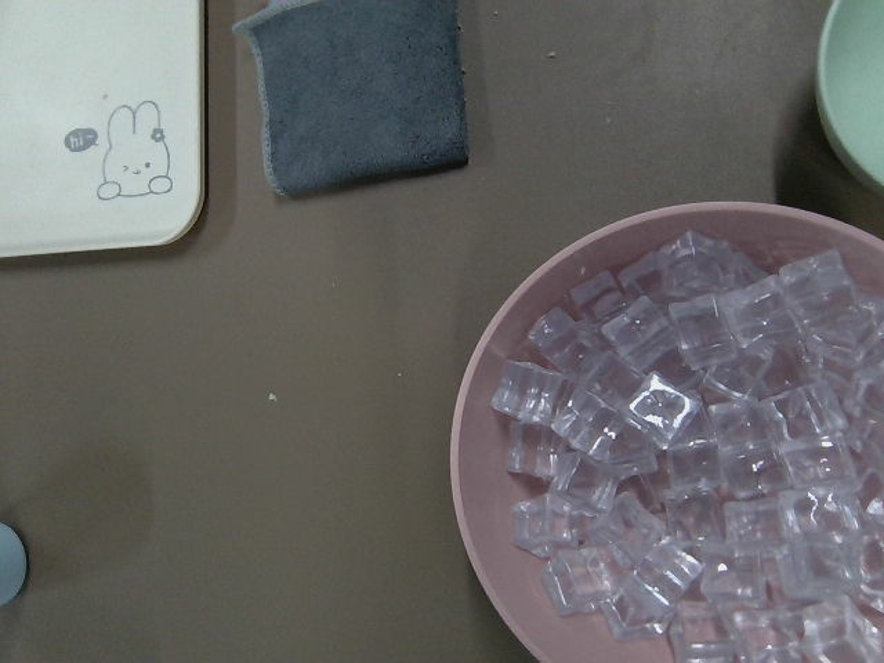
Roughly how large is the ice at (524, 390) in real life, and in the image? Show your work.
Actual size ≈ 2.8 cm
Endpoints: (500, 381), (557, 403)
Apparent size = sqrt((557 - 500)^2 + (403 - 381)^2) = 61 px
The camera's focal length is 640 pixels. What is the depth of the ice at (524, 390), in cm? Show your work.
Depth = focal length * actual size / apparent size = 640 * 2.8 / 61 = 29.4 cm
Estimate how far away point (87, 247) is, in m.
0.427
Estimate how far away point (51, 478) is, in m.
0.438
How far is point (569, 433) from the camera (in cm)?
28.9
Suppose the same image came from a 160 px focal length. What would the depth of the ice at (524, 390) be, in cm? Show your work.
Depth = focal length * actual size / apparent size = 160 * 2.8 / 61 = 7.3 cm
